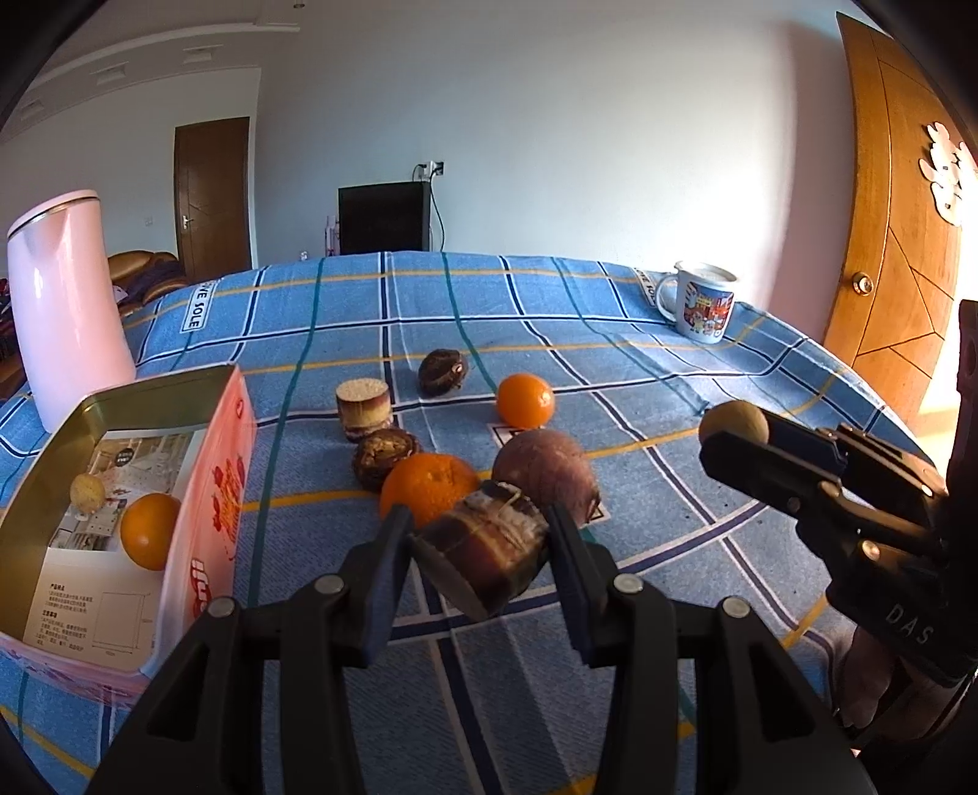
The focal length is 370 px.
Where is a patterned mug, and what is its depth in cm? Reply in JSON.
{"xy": [704, 288], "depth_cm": 39.7}
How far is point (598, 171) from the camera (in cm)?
106.9
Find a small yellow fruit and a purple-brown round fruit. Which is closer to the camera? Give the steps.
Small yellow fruit: pixel (741, 417), depth ≈ 10.7 cm
Purple-brown round fruit: pixel (544, 462), depth ≈ 14.5 cm
Comparison: 10.7 < 14.5
Closer: small yellow fruit
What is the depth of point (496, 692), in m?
0.105
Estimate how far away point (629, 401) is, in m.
0.278
